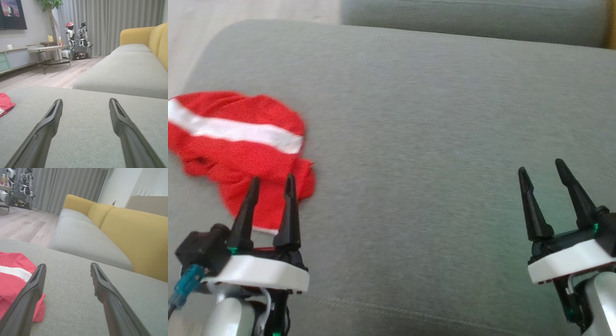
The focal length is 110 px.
Operator: I'm trying to figure out if the yellow backrest at pixel (151, 238) or point (154, 320) is closer to the camera. Which?
Robot: point (154, 320)
Operator: Estimate how far from the lens point (138, 272) is. Use inches. No need to be exact. Write numbers in words.
Robot: thirty-two inches
Operator: Tell me the distance from the camera to point (50, 302). Use inches. No need to be exact. Write numbers in words.
Robot: nine inches
Operator: Distance from camera to point (120, 187) minus distance to point (83, 261): what is it? Use inches. No need to be exact. Write numbers in words.
Robot: seventy inches
Operator: Estimate the camera's range to point (59, 211). Use inches. No need to be exact. Write numbers in words.
Robot: one hundred forty-one inches
Operator: Distance between the yellow backrest at pixel (151, 238) and point (120, 187) please
Use inches. No need to be exact. Write numbers in words.
Robot: seventy-three inches
Operator: For the log: distance between point (138, 272) and point (154, 320)? Use inches. No need to be exact. Write numbers in words.
Robot: twenty-one inches
Operator: Depth of point (3, 183) from the viewer? Use inches. No need to be exact. Write numbers in words.
Robot: sixty-eight inches
